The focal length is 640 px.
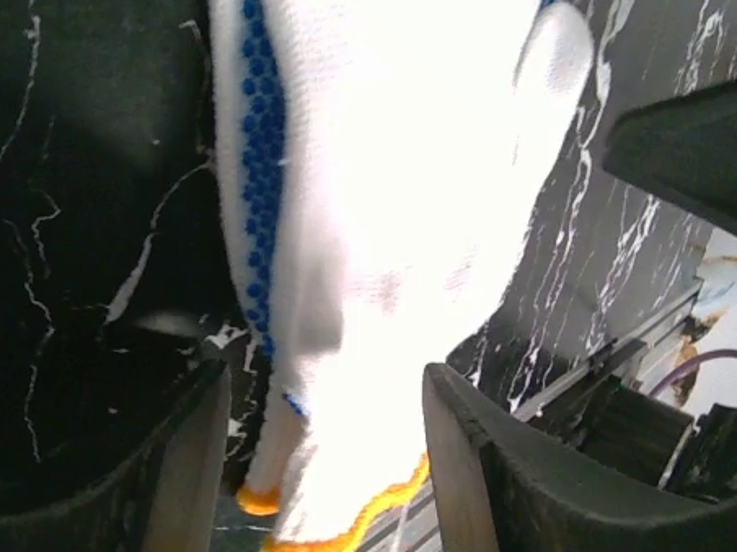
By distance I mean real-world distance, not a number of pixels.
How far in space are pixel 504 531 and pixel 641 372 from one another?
0.556 m

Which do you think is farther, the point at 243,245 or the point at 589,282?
the point at 589,282

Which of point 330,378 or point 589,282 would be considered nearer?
point 330,378

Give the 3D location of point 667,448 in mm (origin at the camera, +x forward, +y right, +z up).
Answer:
(419, 193, -112)

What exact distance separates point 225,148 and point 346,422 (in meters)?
0.076

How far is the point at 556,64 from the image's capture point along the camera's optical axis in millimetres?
198

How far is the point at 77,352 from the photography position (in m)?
0.120

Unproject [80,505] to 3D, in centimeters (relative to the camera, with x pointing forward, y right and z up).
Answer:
(6.6, -3.1, -2.5)

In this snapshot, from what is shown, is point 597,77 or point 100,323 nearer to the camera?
point 100,323

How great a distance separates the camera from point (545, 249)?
29.6 centimetres

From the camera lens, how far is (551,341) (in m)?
0.357

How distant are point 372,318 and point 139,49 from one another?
8.1 cm

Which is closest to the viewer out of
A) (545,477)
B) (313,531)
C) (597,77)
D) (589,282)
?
(545,477)

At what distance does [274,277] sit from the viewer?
0.132 metres

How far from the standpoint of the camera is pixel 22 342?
0.111 meters

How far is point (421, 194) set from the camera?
16.2 cm

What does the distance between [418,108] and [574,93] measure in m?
0.082

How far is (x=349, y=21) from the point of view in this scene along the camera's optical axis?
4.84 inches

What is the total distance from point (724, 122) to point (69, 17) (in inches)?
5.87

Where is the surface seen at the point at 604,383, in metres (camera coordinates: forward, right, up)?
(0.454, 0.164, -0.076)

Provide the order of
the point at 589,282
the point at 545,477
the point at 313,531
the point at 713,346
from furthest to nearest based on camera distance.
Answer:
the point at 713,346, the point at 589,282, the point at 313,531, the point at 545,477

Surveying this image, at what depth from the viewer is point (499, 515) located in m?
0.090

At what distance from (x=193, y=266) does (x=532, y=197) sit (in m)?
0.122
